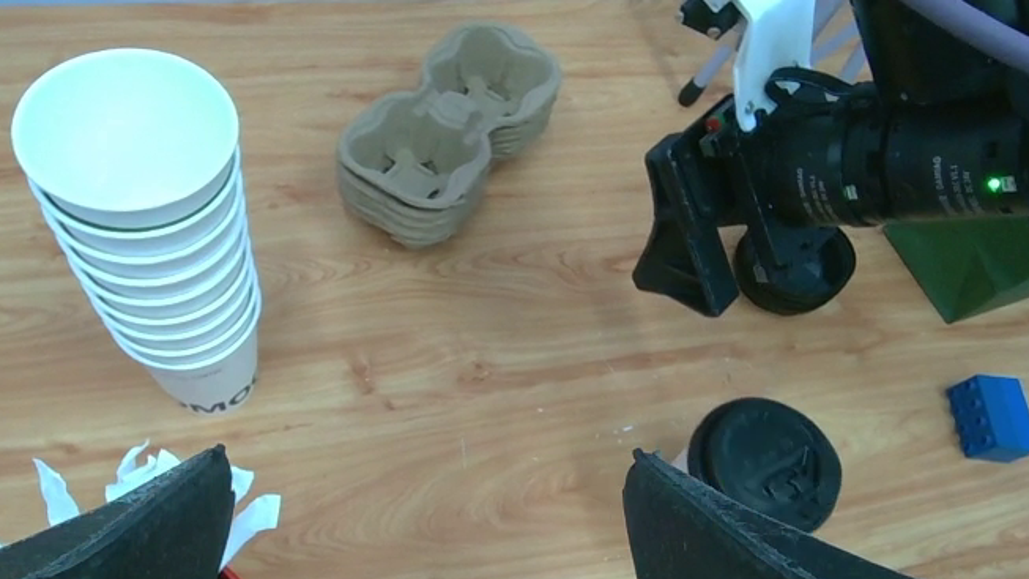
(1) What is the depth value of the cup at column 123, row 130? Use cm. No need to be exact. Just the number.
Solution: 32
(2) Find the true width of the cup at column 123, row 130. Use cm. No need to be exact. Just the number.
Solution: 9
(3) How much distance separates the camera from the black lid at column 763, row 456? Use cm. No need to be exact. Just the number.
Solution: 39
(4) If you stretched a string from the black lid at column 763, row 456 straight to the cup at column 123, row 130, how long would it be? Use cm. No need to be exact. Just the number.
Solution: 38
